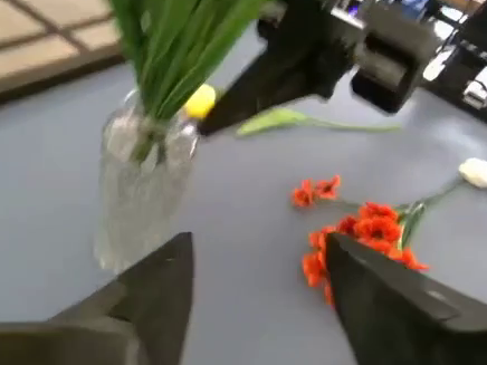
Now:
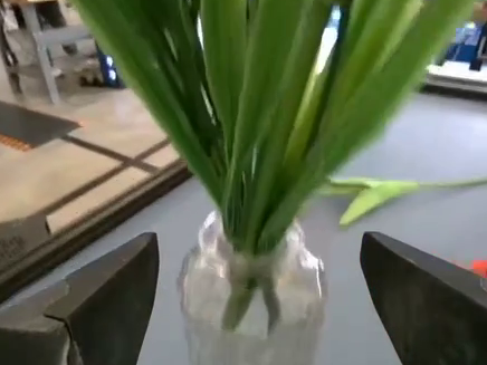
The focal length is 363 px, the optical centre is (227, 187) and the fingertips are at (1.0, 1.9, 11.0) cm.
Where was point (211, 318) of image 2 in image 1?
[120, 154]
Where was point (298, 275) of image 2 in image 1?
[180, 138]
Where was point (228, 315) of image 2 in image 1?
[132, 154]
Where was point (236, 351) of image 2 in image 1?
[131, 177]
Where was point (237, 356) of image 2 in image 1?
[131, 180]
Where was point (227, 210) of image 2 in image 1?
[143, 84]
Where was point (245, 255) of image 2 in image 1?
[149, 119]
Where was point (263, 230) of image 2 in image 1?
[163, 105]
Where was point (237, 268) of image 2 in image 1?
[143, 126]
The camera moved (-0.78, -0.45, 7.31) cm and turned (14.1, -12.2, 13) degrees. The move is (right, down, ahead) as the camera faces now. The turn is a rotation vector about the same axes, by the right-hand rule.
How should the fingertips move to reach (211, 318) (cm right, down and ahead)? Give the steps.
In image 1: (120, 154)
Lens distortion: small
Without the rotation = (120, 154) rotated by (-14.1, 12.2, -13) degrees = (205, 259)
Shift in y = 259 - 318 = -59 px
Pixels from centre = 259 - 187 = 72 px
Depth = (focal length * move down - pixels from centre * move ahead) / shift = (363 * (-0.45) - 72 * 7.31) / (-59) = (-163.35 - 526.32) / (-59) = -689.67 / (-59) = 11.7 cm
Right of the camera = (x - centre x) * depth / focal length = (211 - 227) * 11.7 / 363 = -0.5 cm
Down from the camera = (y - centre y) * depth / focal length = (318 - 187) * 11.7 / 363 = 4.2 cm
Offset = (right, down, depth) - fingertips = (-0.5, 4.2, 11.7) - (1.0, 1.9, 11.0) = (-1.5, 2.3, 0.7) cm
Is that point where the fingertips would close? no
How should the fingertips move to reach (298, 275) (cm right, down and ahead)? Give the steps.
In image 1: (180, 138)
Lens distortion: small
Without the rotation = (180, 138) rotated by (-14.1, 12.2, -13) degrees = (258, 230)
Shift in y = 230 - 275 = -45 px
Pixels from centre = 230 - 187 = 43 px
Depth = (focal length * move down - pixels from centre * move ahead) / shift = (363 * (-0.45) - 43 * 7.31) / (-45) = (-163.35 - 314.33) / (-45) = -477.68 / (-45) = 10.6 cm
Right of the camera = (x - centre x) * depth / focal length = (298 - 227) * 10.6 / 363 = 2.1 cm
Down from the camera = (y - centre y) * depth / focal length = (275 - 187) * 10.6 / 363 = 2.6 cm
Offset = (right, down, depth) - fingertips = (2.1, 2.6, 10.6) - (1.0, 1.9, 11.0) = (1.1, 0.7, -0.4) cm
Is that point where the fingertips would close? yes
